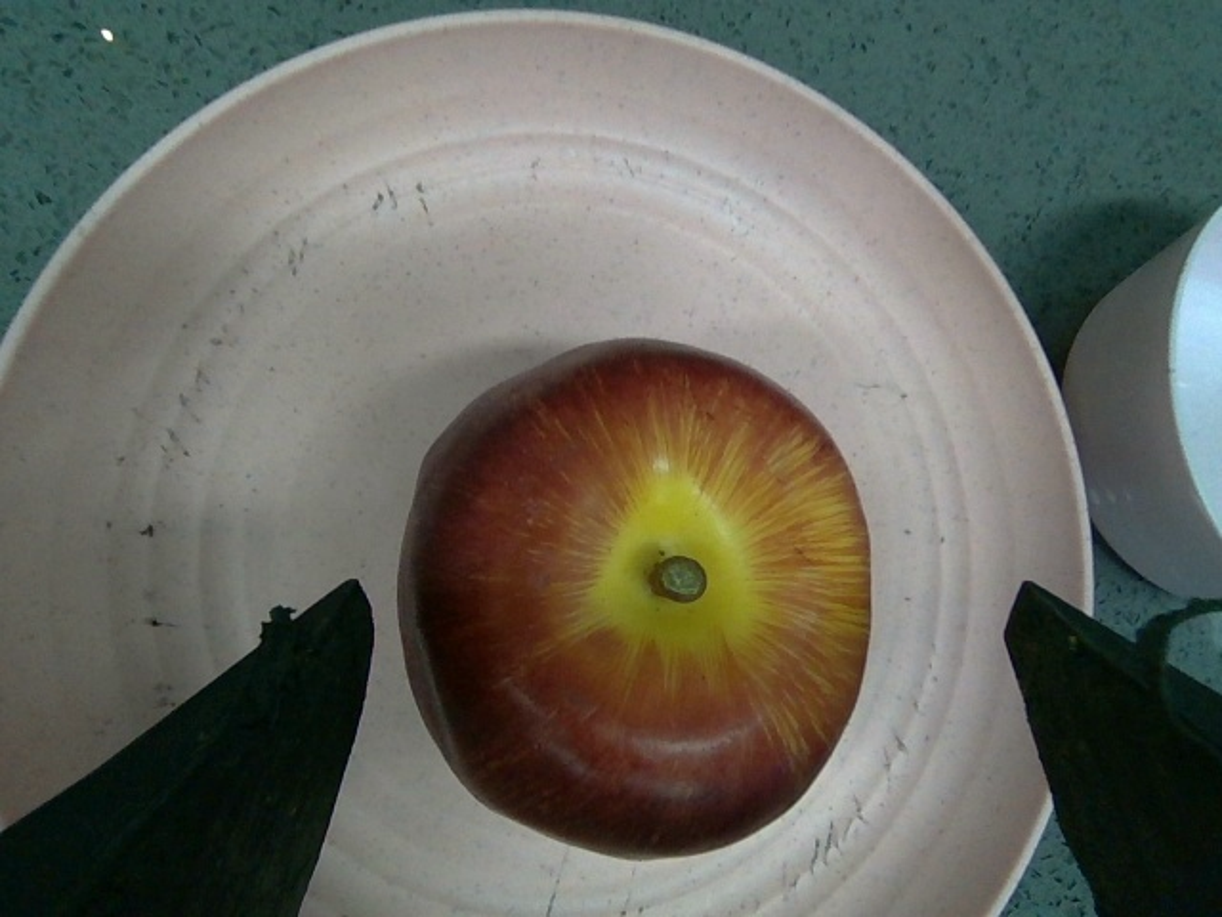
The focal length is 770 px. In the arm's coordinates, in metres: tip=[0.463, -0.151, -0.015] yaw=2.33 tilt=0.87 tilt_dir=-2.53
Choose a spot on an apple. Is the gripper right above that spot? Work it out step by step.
Apple: pixel (634, 568)
Where the gripper would land: (686, 607)
Gap right in the image ≈ -0.007 m
Gap up in the image ≈ 0.004 m
Image right, in the arm's axes = (cos(yaw), sin(yaw)) = (cos(2.33), sin(2.33)) = (-0.688, 0.725)
Image up, in the arm's axes = (-sin(yaw), cos(yaw)) = (-0.725, -0.688)
Move = gap right × image right + gap up × image up = -0.007 × (-0.688, 0.725) + 0.004 × (-0.725, -0.688) = (0.002, -0.008) m
Goal = tip + move = (0.463, -0.151) + (0.002, -0.008) = (0.465, -0.159) m
Length of the move = √(0.002² + (-0.008)²) = 0.008 m
Lined up (within 0.02 m)? 0.008 < 0.02, so yes
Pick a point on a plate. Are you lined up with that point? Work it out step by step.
Plate: pixel (430, 205)
Where the gripper would land: (686, 607)
Gap right in the image ≈ -0.043 m
Gap up in the image ≈ 0.094 m
Image right, in the arm's axes = (cos(yaw), sin(yaw)) = (cos(2.33), sin(2.33)) = (-0.688, 0.725)
Image up, in the arm's axes = (-sin(yaw), cos(yaw)) = (-0.725, -0.688)
Move = gap right × image right + gap up × image up = -0.043 × (-0.688, 0.725) + 0.094 × (-0.725, -0.688) = (-0.039, -0.096) m
Goal = tip + move = (0.463, -0.151) + (-0.039, -0.096) = (0.424, -0.247) m
Length of the move = √((-0.039)² + (-0.096)²) = 0.104 m
Lined up (within 0.02 m)? 0.104 ≥ 0.02, so no
